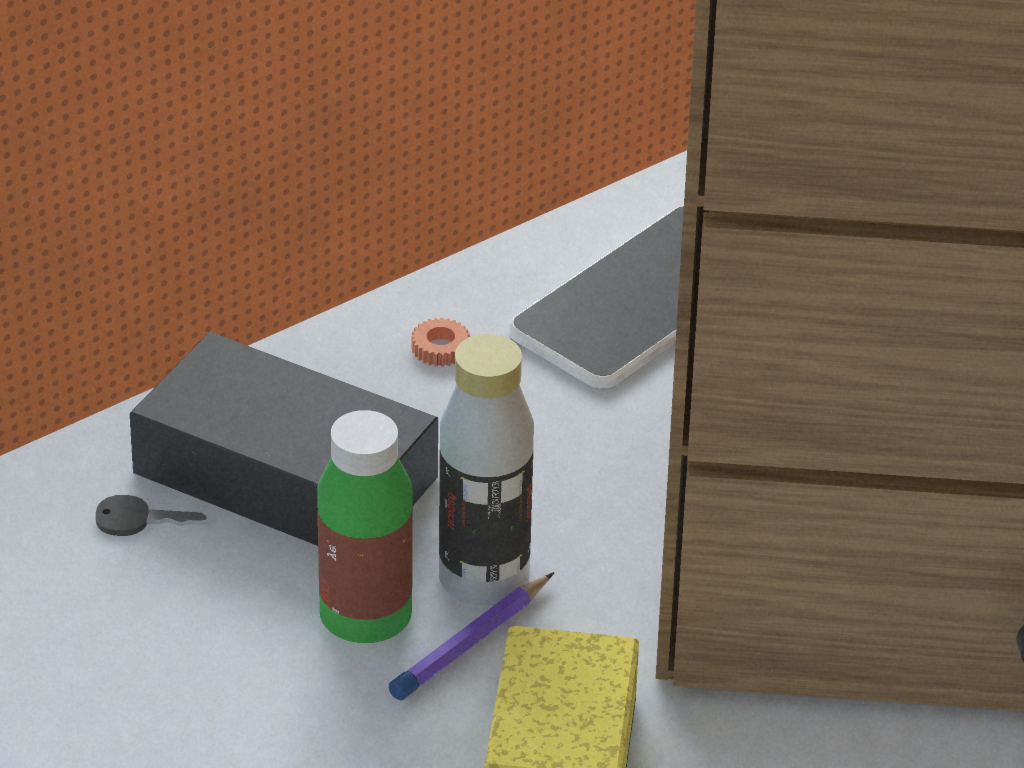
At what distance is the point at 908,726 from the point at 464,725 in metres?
0.201

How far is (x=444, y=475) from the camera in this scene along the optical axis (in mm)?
1751

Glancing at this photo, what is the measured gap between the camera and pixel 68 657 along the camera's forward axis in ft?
5.760

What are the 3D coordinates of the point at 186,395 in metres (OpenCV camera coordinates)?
(-0.156, 0.006, 1.838)

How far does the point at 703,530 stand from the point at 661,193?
0.394 m

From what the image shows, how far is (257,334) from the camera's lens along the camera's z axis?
248.2 centimetres

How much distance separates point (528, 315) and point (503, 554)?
0.205m

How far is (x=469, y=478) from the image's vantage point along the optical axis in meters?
1.739

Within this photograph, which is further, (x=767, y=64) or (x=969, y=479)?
(x=969, y=479)

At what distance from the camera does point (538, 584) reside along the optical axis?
5.867ft

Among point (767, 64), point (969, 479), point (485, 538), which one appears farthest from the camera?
point (485, 538)

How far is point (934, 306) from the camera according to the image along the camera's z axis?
5.201ft

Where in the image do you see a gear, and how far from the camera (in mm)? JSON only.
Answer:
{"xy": [434, 333], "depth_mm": 1933}

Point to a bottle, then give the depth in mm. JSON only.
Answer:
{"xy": [485, 474], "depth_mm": 1735}

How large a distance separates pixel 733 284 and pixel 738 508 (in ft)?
0.407

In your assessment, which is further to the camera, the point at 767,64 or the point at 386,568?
the point at 386,568

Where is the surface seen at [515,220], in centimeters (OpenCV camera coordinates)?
(0.2, -11.0, 258.0)

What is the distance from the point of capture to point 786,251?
157.3cm

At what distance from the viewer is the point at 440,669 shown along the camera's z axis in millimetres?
1748
